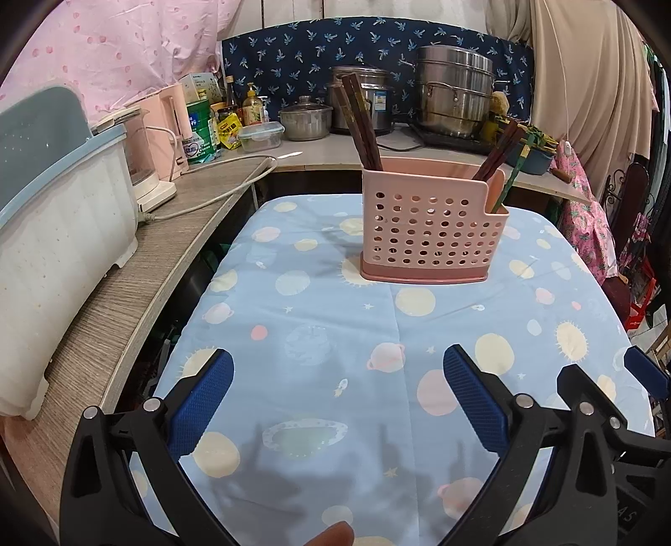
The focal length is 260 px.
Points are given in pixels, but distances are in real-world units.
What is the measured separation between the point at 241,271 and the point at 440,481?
1.158ft

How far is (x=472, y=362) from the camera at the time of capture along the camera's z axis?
9.0 centimetres

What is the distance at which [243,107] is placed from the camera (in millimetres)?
820

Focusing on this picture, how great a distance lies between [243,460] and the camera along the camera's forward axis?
17.2cm

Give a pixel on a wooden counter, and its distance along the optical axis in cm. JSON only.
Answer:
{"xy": [126, 303], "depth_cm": 22.8}

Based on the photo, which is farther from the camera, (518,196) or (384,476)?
(518,196)

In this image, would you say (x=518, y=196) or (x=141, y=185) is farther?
(x=518, y=196)

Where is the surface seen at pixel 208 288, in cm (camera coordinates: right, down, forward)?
(-18.2, 2.3, 33.6)

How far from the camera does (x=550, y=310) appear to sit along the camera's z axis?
268mm

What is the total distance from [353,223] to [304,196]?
0.520 ft

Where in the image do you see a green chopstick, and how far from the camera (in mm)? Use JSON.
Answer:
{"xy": [516, 168], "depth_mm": 256}

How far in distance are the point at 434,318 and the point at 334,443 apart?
17.6 centimetres

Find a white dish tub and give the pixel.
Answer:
[55, 227]

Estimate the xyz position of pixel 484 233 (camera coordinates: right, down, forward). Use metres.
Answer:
(0.183, -0.048, 0.279)

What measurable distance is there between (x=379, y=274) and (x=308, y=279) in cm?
9.4

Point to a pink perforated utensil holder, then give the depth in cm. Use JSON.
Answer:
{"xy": [432, 227], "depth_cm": 27.5}

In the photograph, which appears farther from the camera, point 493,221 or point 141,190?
point 141,190

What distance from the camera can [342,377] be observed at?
9.32 inches

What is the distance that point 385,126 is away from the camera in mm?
819

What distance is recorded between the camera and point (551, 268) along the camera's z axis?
331 mm

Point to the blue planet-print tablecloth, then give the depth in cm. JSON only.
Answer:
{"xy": [336, 336], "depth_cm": 27.3}

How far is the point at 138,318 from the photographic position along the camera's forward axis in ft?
0.696
